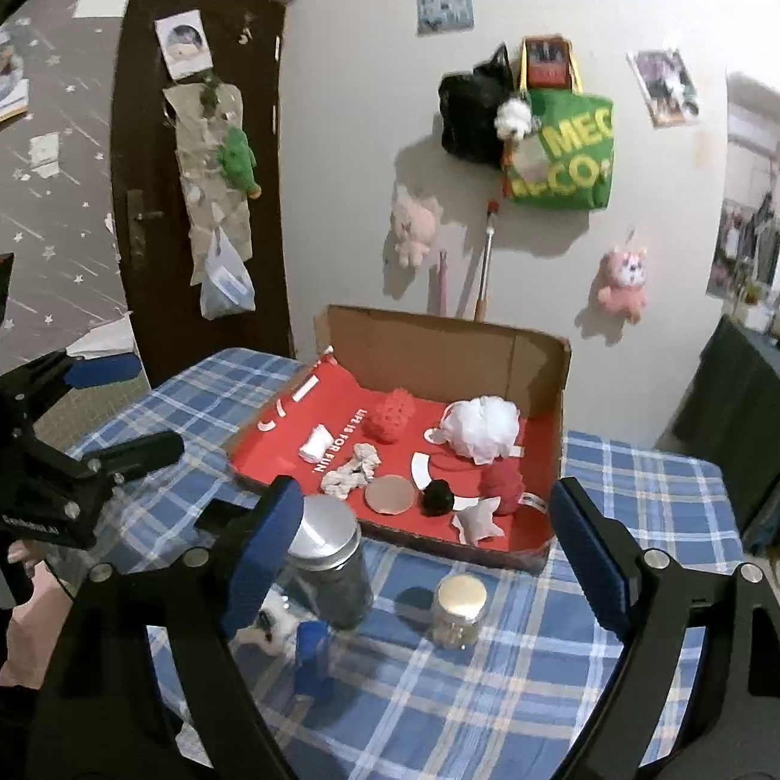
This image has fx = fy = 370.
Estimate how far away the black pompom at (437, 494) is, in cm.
39.0
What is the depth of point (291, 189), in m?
1.389
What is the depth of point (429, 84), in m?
0.998
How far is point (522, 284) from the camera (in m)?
1.266
